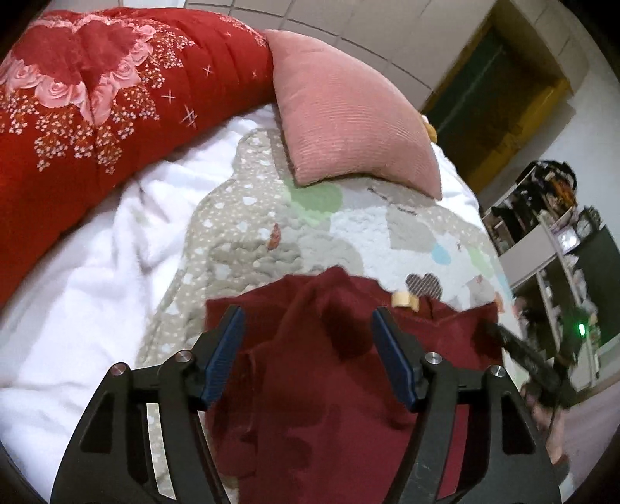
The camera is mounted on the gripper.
What's the z-distance of pixel 324,50 from the camera, in cm? Roughly is fine. Tell me briefly.
Roughly 33 cm.

In terms of distance to the camera, which is greater: pixel 419,102 or the tan label? Tell me briefly.
Pixel 419,102 is farther.

Locate the pink cushion and estimate the distance from the camera (cm).
349,112, 30 cm

closer one? pixel 388,125 / the small dark red garment located at 329,368
Tell me briefly.
The small dark red garment located at 329,368.

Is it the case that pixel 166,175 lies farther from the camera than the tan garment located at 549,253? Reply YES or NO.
I don't see any tan garment in this image.

Is the patterned quilt located at 349,232 less than 20 cm out from the lens? Reply YES or NO.
NO

